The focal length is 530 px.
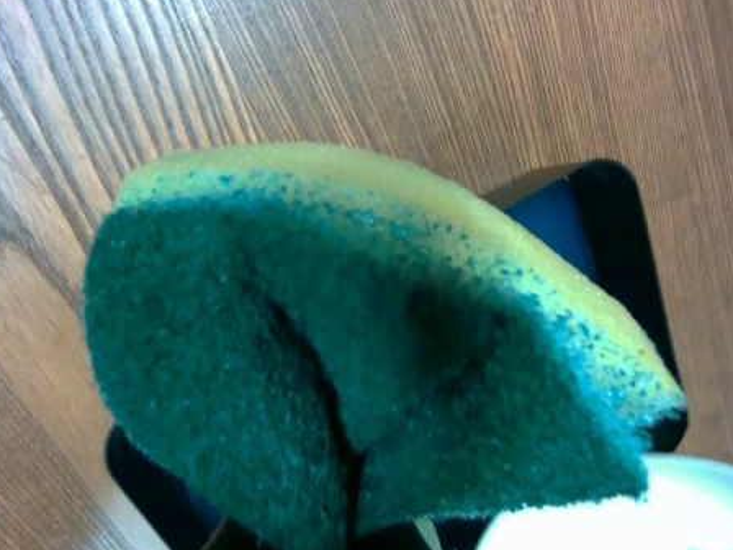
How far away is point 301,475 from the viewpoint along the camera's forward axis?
0.063 meters

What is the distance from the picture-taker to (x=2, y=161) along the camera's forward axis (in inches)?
8.07

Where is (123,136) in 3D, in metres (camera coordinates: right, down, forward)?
(-0.104, -0.059, 0.218)

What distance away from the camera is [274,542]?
0.059 meters

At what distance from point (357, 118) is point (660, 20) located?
0.172 metres

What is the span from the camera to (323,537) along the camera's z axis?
63mm

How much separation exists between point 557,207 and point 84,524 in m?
0.295

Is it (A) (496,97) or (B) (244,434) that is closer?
(B) (244,434)

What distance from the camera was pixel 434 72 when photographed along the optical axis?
254 mm

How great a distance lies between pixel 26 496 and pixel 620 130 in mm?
359

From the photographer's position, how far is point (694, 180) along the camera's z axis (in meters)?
0.322

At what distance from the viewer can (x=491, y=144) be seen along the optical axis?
0.897ft

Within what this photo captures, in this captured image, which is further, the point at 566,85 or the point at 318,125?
the point at 566,85

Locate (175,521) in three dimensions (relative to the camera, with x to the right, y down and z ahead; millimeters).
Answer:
(-96, 124, 259)

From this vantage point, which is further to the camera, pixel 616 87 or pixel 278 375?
pixel 616 87

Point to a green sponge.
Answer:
(354, 356)

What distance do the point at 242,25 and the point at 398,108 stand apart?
0.079m

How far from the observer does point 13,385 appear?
22.9cm
